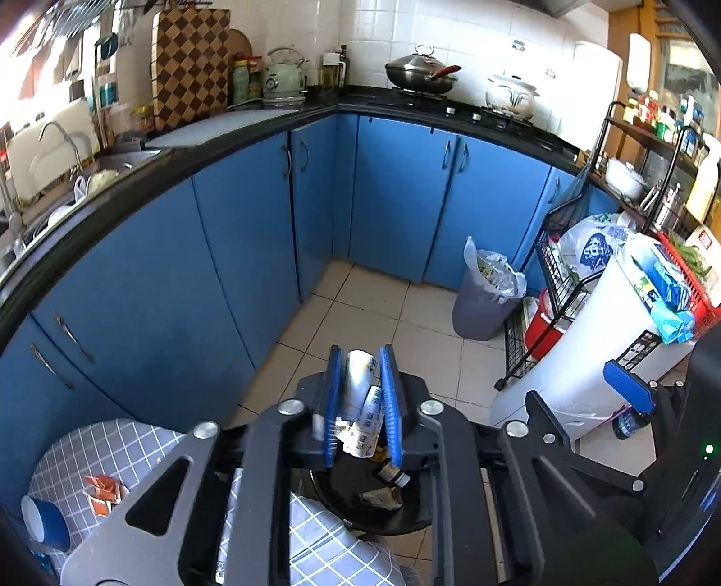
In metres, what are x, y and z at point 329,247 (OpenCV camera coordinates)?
(-0.142, -0.203, 1.264)

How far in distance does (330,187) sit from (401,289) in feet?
1.857

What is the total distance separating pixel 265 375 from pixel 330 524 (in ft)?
2.591

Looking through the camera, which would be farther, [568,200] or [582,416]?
[568,200]

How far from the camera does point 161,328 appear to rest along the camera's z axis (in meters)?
0.430

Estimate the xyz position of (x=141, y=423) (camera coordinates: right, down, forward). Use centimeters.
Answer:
(-26.2, 15.8, 22.9)

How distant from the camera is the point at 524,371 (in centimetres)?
85.8

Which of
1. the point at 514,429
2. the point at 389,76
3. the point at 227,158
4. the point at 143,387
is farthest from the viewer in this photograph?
the point at 389,76

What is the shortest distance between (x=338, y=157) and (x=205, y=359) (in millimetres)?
858

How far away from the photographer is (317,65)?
96.2 cm

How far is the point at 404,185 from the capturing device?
3.287 feet

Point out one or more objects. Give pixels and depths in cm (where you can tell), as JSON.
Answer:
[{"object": "crumpled white wrapper", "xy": [360, 405], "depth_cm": 10.1}, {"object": "black trash bin", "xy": [383, 519], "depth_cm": 38.9}, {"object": "blue cup", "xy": [45, 524]}]

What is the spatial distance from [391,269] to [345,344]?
44.3cm

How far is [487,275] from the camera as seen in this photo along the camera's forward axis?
3.113 feet

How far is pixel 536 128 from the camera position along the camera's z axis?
1050mm

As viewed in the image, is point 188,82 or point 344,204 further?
point 344,204

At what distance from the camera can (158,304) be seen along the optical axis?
41.2 cm

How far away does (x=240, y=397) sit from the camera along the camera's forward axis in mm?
817
